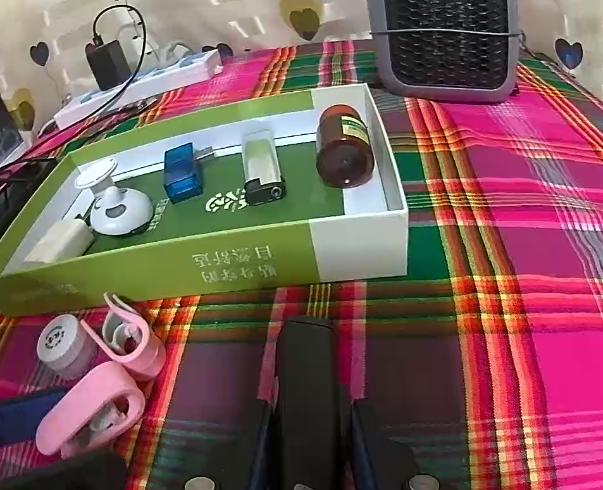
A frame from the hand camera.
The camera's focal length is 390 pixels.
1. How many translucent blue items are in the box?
There is one translucent blue item in the box.
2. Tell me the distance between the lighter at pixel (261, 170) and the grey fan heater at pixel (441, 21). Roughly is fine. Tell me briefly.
~18 centimetres
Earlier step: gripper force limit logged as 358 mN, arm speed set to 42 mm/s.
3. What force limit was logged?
358 mN
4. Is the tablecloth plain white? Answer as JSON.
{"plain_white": false, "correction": "the tablecloth is a multicolored plaid"}
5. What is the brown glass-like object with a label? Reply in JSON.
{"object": "bottle"}
